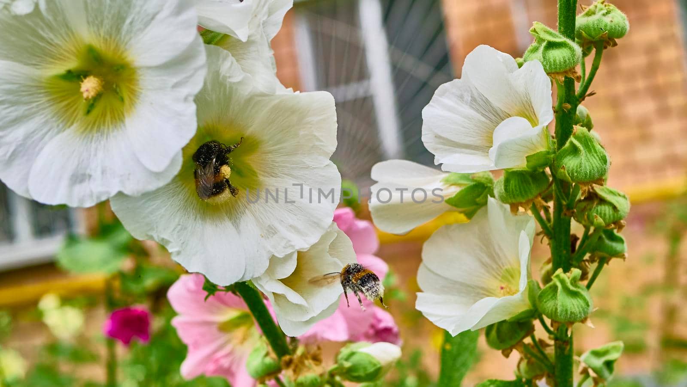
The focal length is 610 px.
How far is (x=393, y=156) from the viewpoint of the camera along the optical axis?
7.40ft

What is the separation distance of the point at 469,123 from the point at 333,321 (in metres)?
0.17

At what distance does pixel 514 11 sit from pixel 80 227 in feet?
6.16

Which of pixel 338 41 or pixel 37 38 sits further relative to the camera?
pixel 338 41

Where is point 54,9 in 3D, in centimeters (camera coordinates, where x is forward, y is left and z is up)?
(24, 11, 7)

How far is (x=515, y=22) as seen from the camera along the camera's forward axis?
2.13 metres

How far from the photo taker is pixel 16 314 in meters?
2.51

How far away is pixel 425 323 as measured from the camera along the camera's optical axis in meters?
1.81

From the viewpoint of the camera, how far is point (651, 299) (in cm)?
190

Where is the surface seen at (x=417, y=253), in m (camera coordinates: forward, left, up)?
(2.23, -0.27, -0.22)

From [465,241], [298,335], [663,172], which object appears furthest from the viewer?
[663,172]

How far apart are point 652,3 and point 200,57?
7.34ft

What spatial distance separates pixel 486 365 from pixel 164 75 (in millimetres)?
1880

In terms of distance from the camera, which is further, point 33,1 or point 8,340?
point 8,340

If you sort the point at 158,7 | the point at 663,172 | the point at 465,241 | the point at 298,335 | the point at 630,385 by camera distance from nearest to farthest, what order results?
1. the point at 158,7
2. the point at 298,335
3. the point at 465,241
4. the point at 630,385
5. the point at 663,172

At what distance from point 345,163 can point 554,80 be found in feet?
6.18

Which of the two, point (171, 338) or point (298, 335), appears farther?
point (171, 338)

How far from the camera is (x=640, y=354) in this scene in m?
1.77

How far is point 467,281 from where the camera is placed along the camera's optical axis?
1.18 ft

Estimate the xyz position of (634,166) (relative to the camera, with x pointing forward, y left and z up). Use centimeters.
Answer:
(209, -100, 9)

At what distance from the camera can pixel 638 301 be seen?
1432 mm

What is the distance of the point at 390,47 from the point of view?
233cm

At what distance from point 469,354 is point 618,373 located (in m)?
1.31
